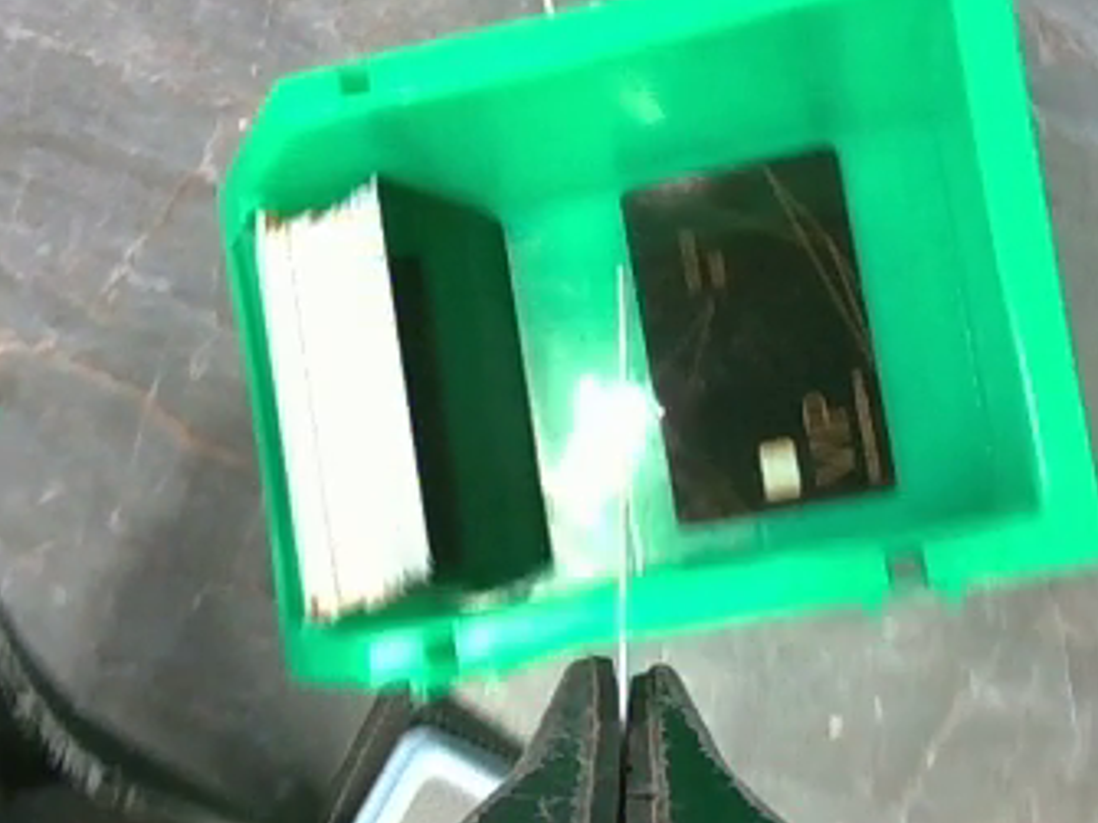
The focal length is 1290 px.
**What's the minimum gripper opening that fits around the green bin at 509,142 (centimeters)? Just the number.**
11.6

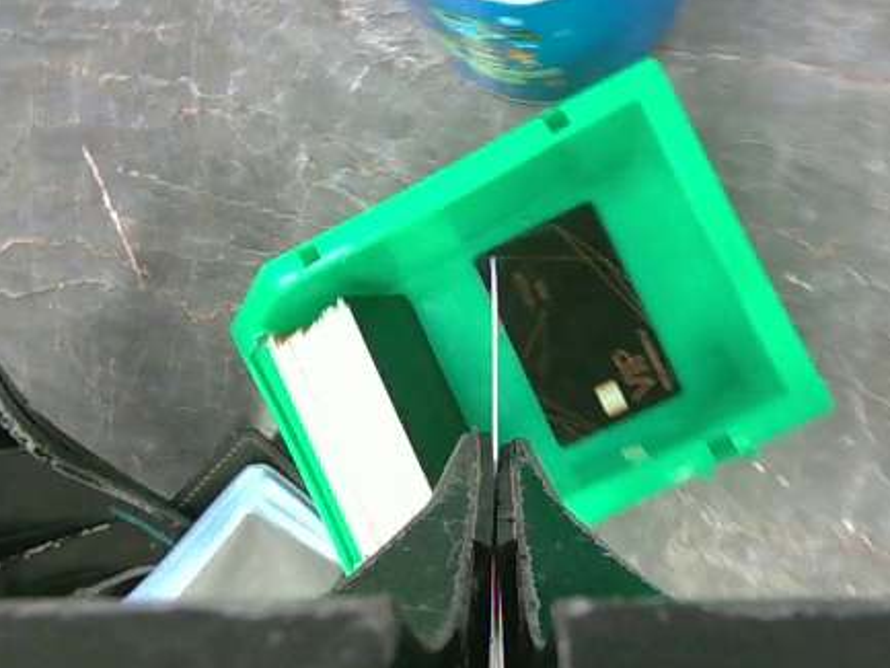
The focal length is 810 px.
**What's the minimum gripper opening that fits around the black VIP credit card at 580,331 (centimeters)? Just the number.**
5.2

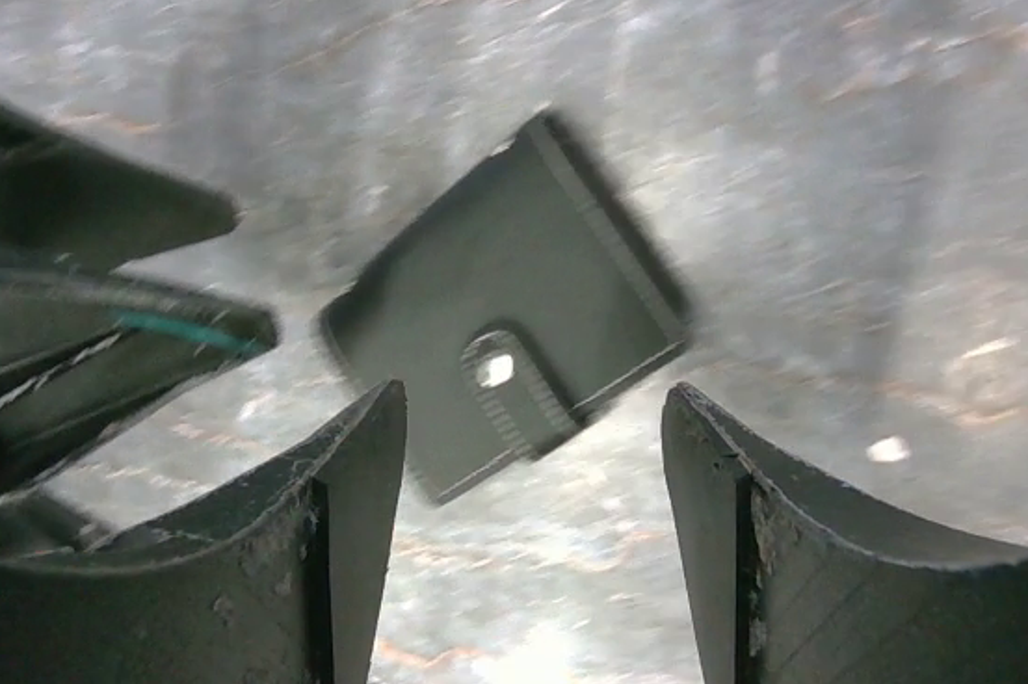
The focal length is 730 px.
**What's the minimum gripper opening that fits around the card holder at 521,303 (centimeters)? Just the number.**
8.9

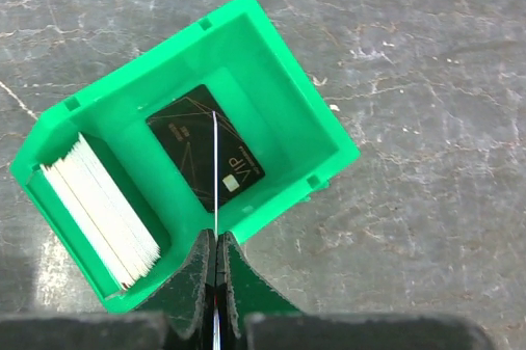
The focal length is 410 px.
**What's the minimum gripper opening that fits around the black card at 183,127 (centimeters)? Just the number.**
5.2

